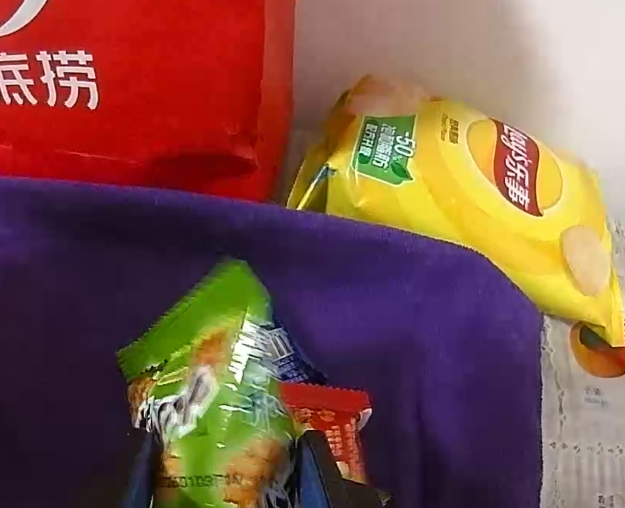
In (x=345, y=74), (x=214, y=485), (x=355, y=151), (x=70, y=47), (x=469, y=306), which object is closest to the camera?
(x=214, y=485)

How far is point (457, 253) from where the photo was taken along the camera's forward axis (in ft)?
0.655

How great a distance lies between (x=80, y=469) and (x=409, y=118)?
0.217 metres

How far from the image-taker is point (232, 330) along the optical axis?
0.100 m

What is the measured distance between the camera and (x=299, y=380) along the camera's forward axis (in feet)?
0.554

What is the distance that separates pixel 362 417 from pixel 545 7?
0.247 meters

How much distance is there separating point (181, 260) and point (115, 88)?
8.1cm

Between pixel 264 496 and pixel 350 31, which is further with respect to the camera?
pixel 350 31

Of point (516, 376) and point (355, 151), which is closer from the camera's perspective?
point (516, 376)

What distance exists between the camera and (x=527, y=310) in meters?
0.190

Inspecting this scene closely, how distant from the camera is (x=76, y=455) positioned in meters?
0.148

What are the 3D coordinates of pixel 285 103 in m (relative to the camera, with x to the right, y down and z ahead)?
(-0.012, -0.076, 0.234)

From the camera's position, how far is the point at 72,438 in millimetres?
152

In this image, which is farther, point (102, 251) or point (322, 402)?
point (102, 251)

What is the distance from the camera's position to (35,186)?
198mm

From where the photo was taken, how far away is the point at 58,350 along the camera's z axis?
17.5 cm

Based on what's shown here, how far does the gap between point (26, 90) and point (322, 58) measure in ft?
0.558

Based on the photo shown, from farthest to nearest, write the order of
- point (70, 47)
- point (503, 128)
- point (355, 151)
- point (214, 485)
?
point (503, 128) > point (355, 151) > point (70, 47) > point (214, 485)

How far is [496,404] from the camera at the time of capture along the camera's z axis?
0.527ft

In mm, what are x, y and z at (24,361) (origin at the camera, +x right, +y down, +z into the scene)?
(-120, 43, 169)

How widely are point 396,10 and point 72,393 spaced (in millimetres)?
257

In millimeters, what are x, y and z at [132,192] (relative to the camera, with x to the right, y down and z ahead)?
(-77, -28, 198)

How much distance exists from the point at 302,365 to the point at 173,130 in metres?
0.104
